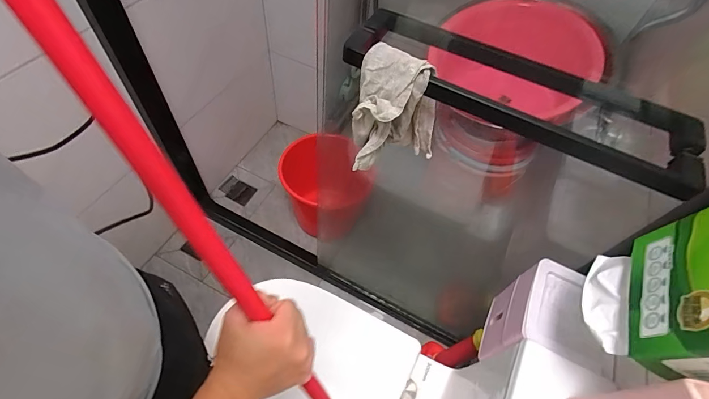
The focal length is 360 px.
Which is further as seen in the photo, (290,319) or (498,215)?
(498,215)

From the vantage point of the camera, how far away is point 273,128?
177.2 cm

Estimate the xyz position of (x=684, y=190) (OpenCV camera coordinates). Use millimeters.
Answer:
(383, -11, 412)

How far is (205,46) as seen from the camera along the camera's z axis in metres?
1.770

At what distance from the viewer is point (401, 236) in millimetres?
1221

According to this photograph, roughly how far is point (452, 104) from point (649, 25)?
711 mm

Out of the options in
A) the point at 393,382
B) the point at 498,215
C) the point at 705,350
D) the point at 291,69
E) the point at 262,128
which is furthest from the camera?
the point at 262,128

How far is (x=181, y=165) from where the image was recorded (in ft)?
4.373

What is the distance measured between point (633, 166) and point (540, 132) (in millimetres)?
112

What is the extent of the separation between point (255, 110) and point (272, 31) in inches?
16.49

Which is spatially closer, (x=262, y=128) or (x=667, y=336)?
(x=667, y=336)

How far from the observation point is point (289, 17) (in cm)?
135.4

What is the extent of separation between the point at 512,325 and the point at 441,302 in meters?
0.549

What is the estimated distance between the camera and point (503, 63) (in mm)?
522

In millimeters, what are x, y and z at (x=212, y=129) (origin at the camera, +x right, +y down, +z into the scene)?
(-768, -377, 1915)

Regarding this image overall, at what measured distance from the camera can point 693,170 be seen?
0.409 meters

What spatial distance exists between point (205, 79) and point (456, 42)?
1.674 metres

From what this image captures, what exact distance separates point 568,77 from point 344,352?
71.2cm

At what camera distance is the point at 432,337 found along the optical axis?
4.130ft

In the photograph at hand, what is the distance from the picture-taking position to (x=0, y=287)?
8.12 inches

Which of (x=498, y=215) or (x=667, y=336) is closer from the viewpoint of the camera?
(x=667, y=336)

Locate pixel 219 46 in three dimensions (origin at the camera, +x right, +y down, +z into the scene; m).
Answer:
(-0.662, -0.749, 1.743)

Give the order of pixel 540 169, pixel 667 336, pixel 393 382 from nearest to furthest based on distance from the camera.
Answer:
pixel 667 336
pixel 393 382
pixel 540 169
